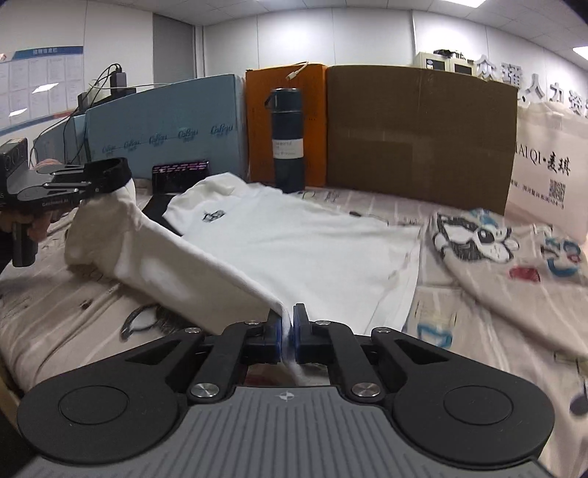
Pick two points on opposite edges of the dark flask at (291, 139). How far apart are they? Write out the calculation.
True size ≈ 6.2 cm
Endpoints: (272, 141), (303, 139)
Size in the image = √((303 − 272)² + (141 − 139)²) = 31 px
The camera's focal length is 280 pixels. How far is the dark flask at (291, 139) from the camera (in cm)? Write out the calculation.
Depth = focal length × true size / size in the image = 280 × 6.2 / 31 = 56.0 cm
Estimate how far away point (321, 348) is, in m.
0.091
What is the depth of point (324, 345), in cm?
9.1
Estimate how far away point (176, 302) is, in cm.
18.8
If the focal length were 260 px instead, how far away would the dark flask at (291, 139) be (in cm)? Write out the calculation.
Depth = focal length × true size / size in the image = 260 × 6.2 / 31 = 52.0 cm
